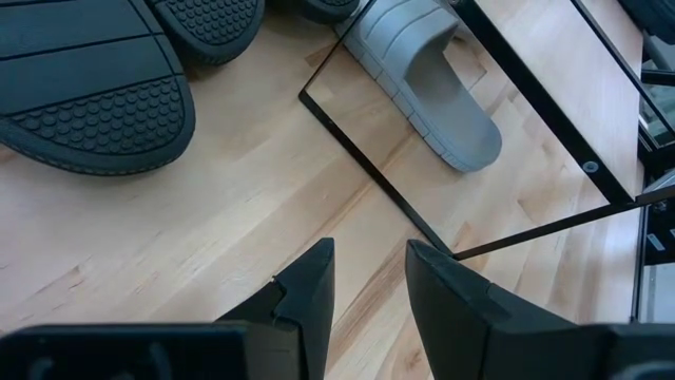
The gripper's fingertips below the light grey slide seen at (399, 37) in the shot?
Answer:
Yes.
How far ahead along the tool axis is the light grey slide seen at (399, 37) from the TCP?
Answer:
Still 24 centimetres.
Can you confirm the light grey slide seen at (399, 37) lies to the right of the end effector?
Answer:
Yes.
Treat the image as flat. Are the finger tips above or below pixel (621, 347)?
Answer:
The finger tips appear above pixel (621, 347) in the image.
